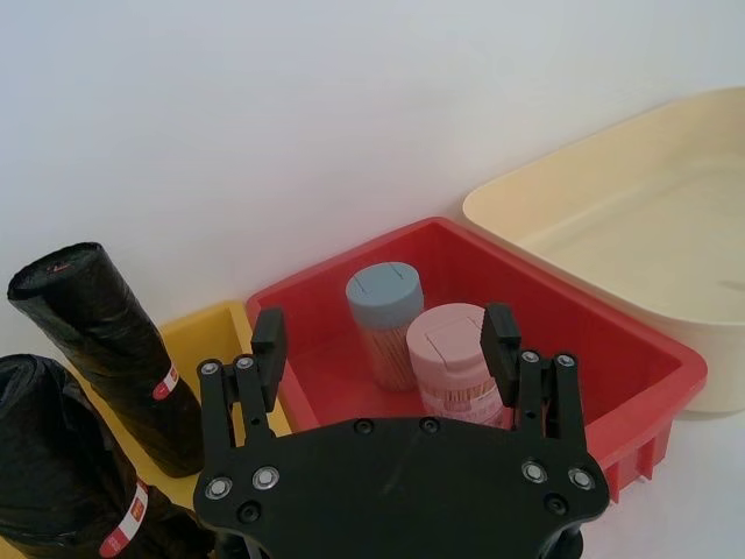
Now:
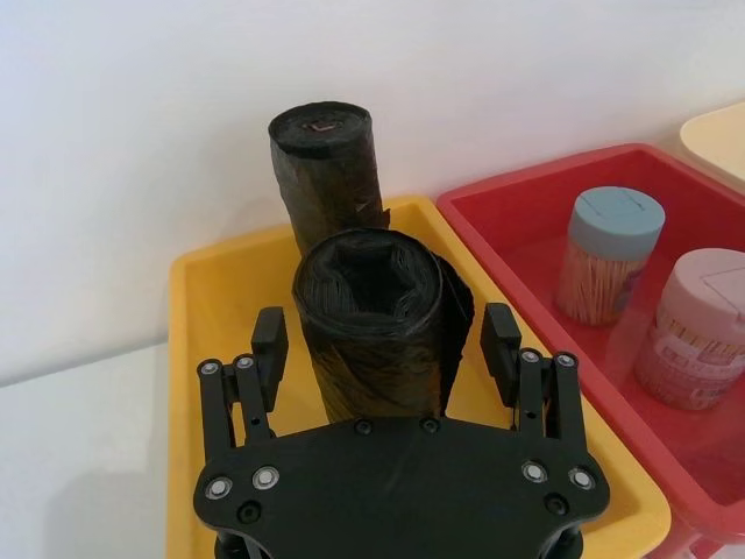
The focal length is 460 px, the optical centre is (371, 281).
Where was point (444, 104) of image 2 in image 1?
[223, 221]
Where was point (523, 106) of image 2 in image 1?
[305, 208]
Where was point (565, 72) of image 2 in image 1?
[335, 175]
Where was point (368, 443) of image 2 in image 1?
on the gripper
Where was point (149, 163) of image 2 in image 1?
out of view
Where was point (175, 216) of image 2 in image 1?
out of view
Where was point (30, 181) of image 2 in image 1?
out of view
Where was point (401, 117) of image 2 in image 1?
[184, 239]
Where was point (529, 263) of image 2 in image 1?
[357, 342]
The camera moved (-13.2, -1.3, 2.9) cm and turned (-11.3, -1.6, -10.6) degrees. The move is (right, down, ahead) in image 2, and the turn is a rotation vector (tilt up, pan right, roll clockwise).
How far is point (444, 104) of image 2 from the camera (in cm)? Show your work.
In image 1: (223, 221)
Lens distortion: small
Corrected for the turn = (223, 221) rotated by (11.3, 1.6, 10.6) degrees = (252, 100)
Shift in x = 252 - 444 = -192 px
Pixels from centre = 252 - 371 = -119 px
Depth = (focal length * move right - pixels from centre * move ahead) / shift = (460 * (-13.2) - (-119) * 2.9) / (-192) = (-6072 - (-345.1)) / (-192) = -5726.9 / (-192) = 29.8 cm
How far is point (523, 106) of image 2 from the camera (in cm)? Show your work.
In image 1: (305, 208)
Lens distortion: small
Corrected for the turn = (305, 208) rotated by (11.3, 1.6, 10.6) degrees = (339, 101)
Shift in x = 339 - 523 = -184 px
Pixels from centre = 339 - 371 = -32 px
Depth = (focal length * move right - pixels from centre * move ahead) / shift = (460 * (-13.2) - (-32) * 2.9) / (-184) = (-6072 - (-92.8)) / (-184) = -5979.2 / (-184) = 32.5 cm
